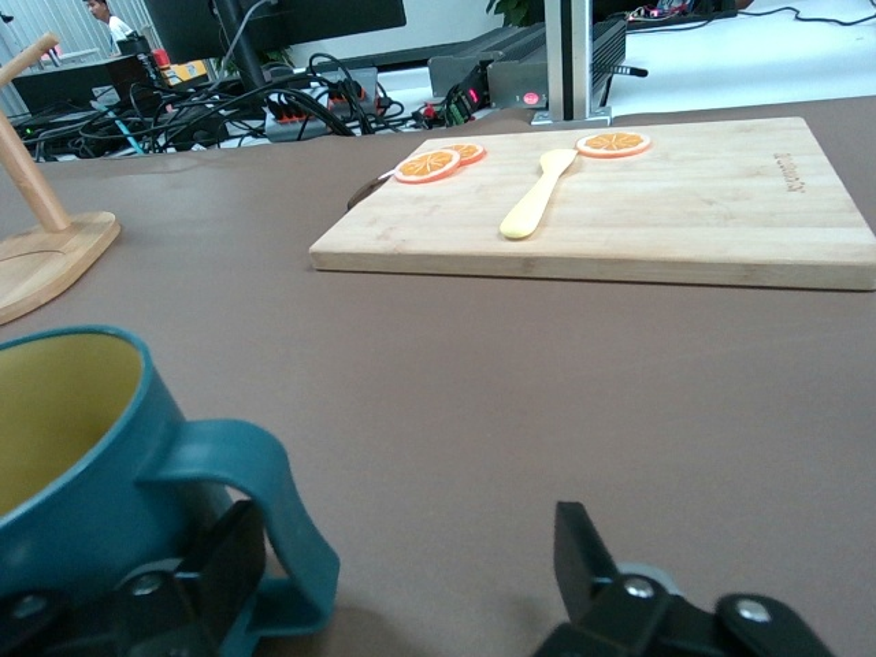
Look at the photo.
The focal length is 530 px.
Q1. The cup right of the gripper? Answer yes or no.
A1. no

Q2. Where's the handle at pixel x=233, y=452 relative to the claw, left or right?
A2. left

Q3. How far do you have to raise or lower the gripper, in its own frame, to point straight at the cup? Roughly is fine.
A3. 4 cm up

